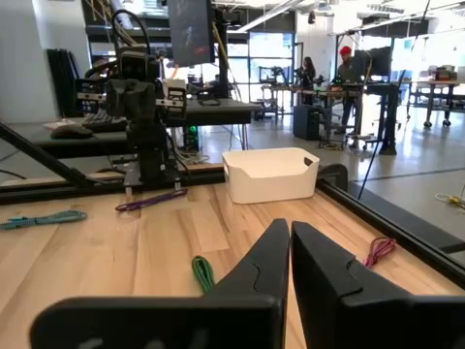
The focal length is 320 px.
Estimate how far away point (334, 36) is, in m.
5.314
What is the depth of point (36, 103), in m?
5.008
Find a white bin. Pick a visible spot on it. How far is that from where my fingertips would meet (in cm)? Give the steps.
Where the fingertips would meet: pixel (292, 230), depth: about 10.9 cm
White bin: pixel (252, 184), depth: about 63.0 cm
Forward = object depth - fingertip depth = 63.0 - 10.9 = 52.1 cm
Right of the fingertips: about -3.0 cm
Down from the fingertips: about -0.2 cm
Straight-line distance = sqrt(forward^2 + right^2 + down^2) = sqrt(52.1^2 + (-3.0)^2 + (-0.2)^2) = 52.2 cm
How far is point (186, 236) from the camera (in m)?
0.519
